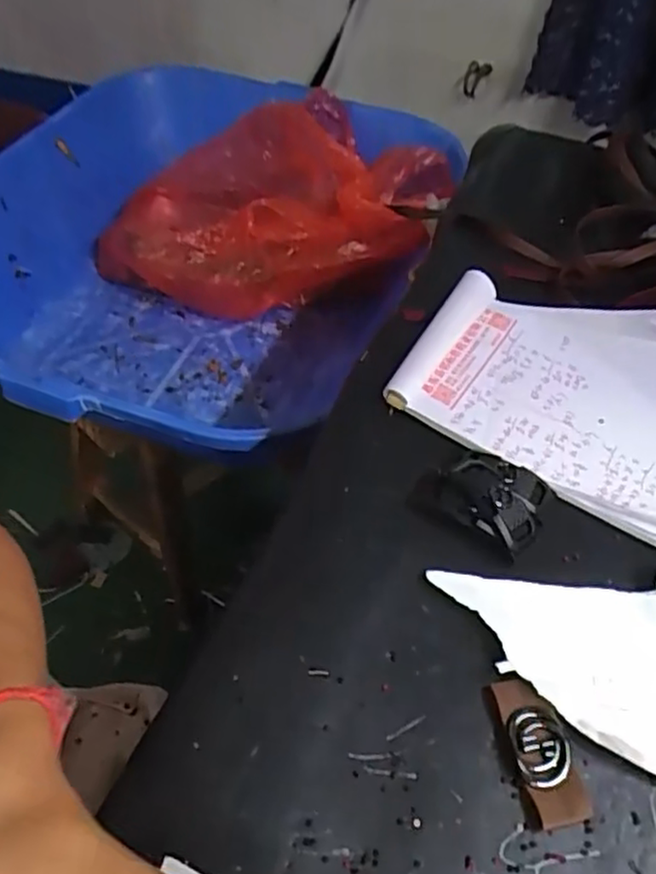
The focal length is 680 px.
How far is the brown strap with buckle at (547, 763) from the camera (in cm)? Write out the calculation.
Edge pixels: (515, 678), (568, 826)
Actual size ~ 7.3 cm
Size in the image = sqrt((568 - 515)**2 + (826 - 678)**2) = 157 px
Distance from the camera = focal length * actual size / size in the image = 680 * 7.3 / 157 = 31.6 cm
